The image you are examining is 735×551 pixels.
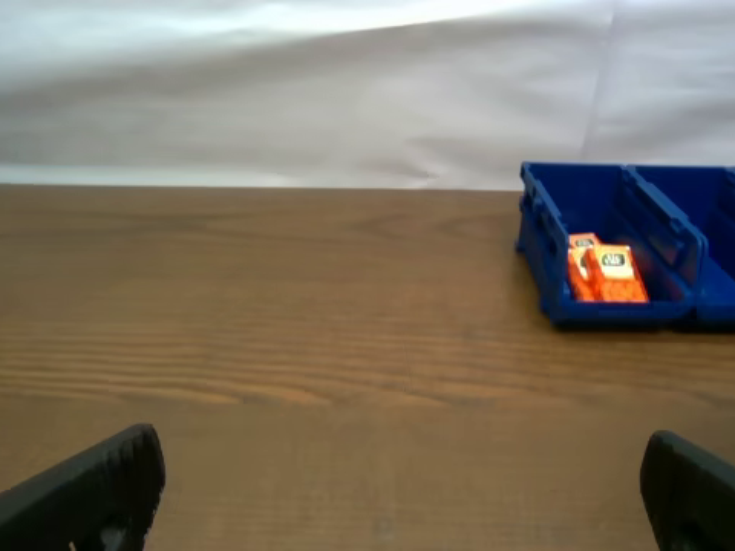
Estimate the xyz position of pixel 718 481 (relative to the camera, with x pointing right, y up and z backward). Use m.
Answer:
(0.051, -0.030, -0.069)

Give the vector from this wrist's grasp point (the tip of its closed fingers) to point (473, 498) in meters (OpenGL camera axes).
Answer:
(0.052, -0.084, -0.166)

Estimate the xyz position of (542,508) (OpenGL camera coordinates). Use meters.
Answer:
(0.093, -0.123, -0.255)

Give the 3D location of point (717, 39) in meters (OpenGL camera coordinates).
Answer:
(0.359, 0.242, -0.487)

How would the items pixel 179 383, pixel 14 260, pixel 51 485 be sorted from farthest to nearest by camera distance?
pixel 14 260 → pixel 179 383 → pixel 51 485

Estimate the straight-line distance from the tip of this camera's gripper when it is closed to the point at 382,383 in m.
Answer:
0.242

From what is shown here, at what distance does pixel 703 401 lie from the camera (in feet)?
1.023

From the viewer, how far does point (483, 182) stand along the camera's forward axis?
1.911ft

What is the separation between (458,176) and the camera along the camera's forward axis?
58.1 cm

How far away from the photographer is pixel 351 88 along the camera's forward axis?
0.534 metres

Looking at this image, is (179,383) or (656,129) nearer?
(179,383)

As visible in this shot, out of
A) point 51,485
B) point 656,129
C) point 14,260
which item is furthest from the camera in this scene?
point 656,129

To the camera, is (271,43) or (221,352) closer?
(221,352)

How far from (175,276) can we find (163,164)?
0.201 meters

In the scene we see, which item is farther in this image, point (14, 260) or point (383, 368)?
point (14, 260)

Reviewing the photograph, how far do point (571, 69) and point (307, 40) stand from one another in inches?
10.94

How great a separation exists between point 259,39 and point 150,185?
0.226 meters

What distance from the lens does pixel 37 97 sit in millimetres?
562

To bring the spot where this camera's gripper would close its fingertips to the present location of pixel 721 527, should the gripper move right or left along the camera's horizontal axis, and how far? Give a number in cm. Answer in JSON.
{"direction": "right", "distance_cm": 4.3}

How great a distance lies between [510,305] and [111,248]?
386 millimetres

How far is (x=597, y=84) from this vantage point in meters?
0.516

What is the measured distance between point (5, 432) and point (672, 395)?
1.389 feet

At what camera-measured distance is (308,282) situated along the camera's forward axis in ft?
1.449

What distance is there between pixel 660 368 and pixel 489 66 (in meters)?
0.343

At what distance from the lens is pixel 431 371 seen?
34.4 cm

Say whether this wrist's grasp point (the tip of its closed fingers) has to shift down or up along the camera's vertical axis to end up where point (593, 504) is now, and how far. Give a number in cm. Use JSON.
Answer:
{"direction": "down", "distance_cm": 8.6}

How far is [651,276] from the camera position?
1.261 ft
